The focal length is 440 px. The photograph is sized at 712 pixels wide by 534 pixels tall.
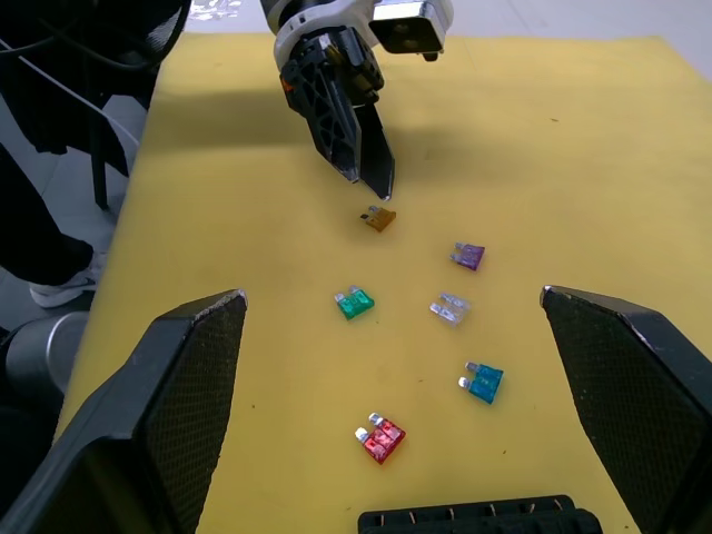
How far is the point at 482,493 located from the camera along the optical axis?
0.640 ft

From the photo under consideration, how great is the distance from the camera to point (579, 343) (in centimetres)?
8.8

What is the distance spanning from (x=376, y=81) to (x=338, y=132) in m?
0.055

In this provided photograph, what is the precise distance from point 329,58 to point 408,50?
0.062 metres

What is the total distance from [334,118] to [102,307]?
174 mm

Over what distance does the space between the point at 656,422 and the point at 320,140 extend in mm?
234

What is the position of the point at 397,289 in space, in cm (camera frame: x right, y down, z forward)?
(2.5, 1.4, 25.9)

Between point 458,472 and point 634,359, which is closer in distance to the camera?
point 634,359

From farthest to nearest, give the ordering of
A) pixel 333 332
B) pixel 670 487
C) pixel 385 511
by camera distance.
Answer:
pixel 333 332 > pixel 385 511 > pixel 670 487

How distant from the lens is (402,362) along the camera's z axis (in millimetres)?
232

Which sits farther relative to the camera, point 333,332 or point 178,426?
point 333,332

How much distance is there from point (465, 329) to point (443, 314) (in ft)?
0.050

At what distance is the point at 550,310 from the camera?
0.101 meters

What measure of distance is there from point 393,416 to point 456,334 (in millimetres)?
60

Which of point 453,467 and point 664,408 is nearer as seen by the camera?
point 664,408

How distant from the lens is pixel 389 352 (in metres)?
0.235

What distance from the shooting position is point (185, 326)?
72 millimetres

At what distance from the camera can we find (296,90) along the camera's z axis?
27.0cm

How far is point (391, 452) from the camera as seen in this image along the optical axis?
7.95 inches

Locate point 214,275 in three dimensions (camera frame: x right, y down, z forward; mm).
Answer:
(-85, 5, 259)

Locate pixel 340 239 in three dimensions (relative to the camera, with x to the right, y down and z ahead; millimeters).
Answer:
(-9, -17, 279)

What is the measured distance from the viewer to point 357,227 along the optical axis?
11.24 inches

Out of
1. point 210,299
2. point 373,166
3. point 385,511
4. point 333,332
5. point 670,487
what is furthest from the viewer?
point 373,166
